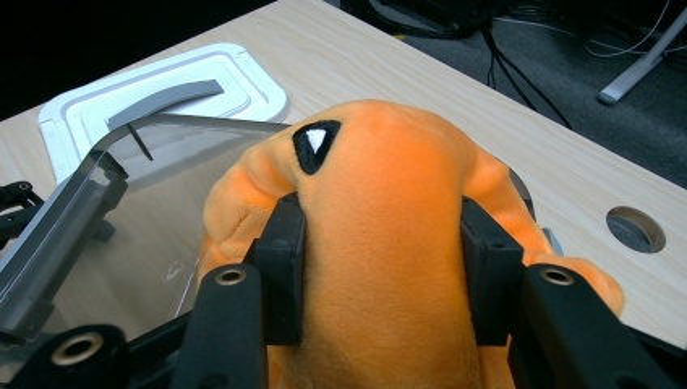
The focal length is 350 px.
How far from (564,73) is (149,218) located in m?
1.755

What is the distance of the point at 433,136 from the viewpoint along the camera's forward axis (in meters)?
0.092

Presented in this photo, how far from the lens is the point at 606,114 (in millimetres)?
1386

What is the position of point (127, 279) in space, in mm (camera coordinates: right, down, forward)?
(-176, 70, 285)

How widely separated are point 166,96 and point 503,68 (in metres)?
1.525

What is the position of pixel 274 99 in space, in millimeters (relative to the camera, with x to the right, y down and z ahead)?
(-78, -107, 400)

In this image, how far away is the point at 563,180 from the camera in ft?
1.169

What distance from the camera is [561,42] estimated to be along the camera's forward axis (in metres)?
1.664

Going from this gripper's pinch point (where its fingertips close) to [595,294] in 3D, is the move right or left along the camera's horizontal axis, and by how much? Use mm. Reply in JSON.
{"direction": "right", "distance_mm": 37}

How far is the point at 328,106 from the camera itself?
0.410 metres

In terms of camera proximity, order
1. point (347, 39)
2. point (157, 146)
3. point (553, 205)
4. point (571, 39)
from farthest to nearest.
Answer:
1. point (571, 39)
2. point (347, 39)
3. point (553, 205)
4. point (157, 146)

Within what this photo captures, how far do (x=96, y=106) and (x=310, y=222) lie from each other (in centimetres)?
43.1

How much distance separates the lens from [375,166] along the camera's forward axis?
83 millimetres

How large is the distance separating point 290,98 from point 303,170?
13.56 inches

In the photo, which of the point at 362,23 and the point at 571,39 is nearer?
the point at 362,23

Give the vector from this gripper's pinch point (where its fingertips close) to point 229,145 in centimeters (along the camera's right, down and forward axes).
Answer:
(-8.0, -3.7, 10.9)

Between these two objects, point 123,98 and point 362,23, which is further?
point 362,23

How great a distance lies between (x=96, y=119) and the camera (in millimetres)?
387

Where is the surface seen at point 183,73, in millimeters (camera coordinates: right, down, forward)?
(-197, -149, 433)

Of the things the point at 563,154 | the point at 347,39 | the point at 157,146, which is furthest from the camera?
the point at 347,39

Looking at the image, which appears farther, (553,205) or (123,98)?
(123,98)

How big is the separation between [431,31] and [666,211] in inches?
60.83

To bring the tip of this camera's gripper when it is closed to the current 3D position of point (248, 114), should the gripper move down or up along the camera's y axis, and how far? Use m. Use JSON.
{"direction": "up", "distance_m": 0.096}

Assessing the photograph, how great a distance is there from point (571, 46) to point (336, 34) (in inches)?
65.28

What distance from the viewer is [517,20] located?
70.08 inches

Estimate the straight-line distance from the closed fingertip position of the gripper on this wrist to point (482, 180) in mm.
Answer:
37

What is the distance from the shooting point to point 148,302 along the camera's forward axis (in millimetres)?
275
